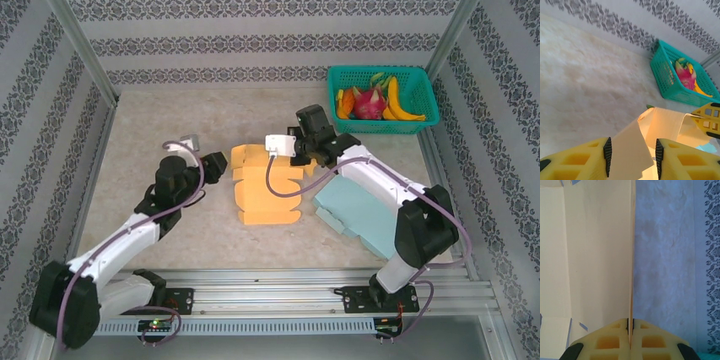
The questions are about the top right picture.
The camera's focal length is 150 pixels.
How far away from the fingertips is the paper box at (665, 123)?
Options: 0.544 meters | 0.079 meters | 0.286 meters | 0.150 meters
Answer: 0.079 meters
